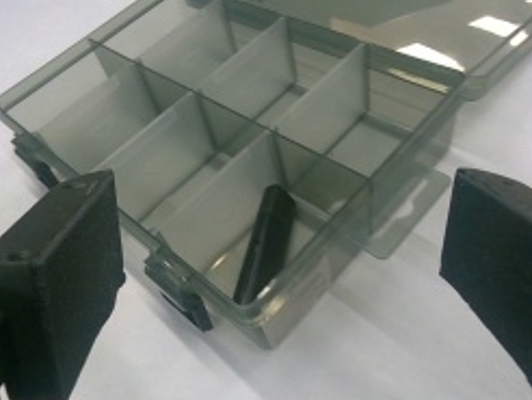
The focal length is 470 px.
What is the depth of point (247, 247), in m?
0.19
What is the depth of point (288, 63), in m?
0.25
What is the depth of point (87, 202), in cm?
8.7
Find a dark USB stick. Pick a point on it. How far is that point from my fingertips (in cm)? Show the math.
Where the fingertips would meet: at (287, 236), depth ≈ 11.2 cm
Dark USB stick: at (269, 247), depth ≈ 18.6 cm
Ahead = object depth - fingertip depth = 18.6 - 11.2 = 7.4 cm
Right of the fingertips ≈ -0.1 cm
Down from the fingertips ≈ 0.9 cm
Distance = sqrt(ahead^2 + right^2 + down^2) = sqrt(7.4^2 + (-0.1)^2 + 0.9^2) = 7.5 cm
